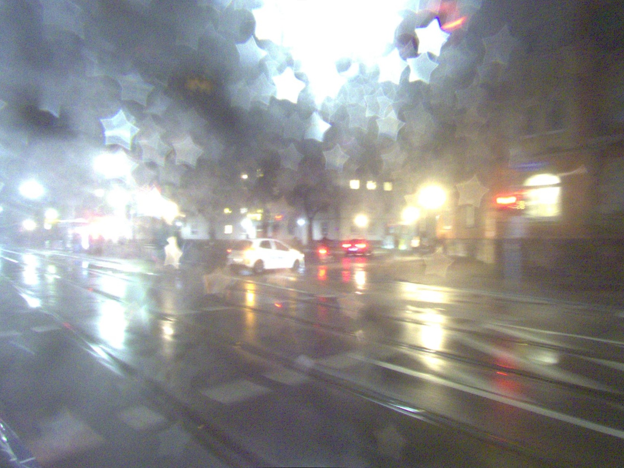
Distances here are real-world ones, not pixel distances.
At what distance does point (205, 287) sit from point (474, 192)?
21.8 m

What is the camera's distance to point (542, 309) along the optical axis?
27.4 ft

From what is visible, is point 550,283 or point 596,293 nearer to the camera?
point 596,293

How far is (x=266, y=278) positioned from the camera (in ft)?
46.1

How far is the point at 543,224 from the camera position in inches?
730

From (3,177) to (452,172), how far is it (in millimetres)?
29049

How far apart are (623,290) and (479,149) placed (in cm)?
1627

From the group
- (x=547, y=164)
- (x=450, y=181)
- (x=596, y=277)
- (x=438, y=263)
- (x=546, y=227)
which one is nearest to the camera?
(x=547, y=164)

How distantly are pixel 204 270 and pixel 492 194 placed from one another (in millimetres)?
15248

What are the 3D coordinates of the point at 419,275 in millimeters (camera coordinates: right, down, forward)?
(4465, 1655, 16241)

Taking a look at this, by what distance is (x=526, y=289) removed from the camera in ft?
38.4

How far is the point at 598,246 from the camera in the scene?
46.2 feet

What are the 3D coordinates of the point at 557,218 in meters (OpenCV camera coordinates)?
(11.39, -0.72, 18.33)

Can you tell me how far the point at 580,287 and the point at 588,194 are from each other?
7.64 meters

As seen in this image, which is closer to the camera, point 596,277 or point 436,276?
point 596,277

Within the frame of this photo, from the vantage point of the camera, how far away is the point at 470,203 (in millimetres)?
29075

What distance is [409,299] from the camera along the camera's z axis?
933 centimetres

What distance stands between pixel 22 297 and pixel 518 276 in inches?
587

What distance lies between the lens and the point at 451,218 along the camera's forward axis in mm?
32905

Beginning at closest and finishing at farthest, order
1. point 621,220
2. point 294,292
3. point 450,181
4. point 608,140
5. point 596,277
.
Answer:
point 294,292, point 596,277, point 621,220, point 608,140, point 450,181

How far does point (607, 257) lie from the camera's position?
14281 millimetres

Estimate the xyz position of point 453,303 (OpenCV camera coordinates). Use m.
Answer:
(3.24, 1.54, 8.97)

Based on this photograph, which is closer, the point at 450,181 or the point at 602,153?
the point at 602,153
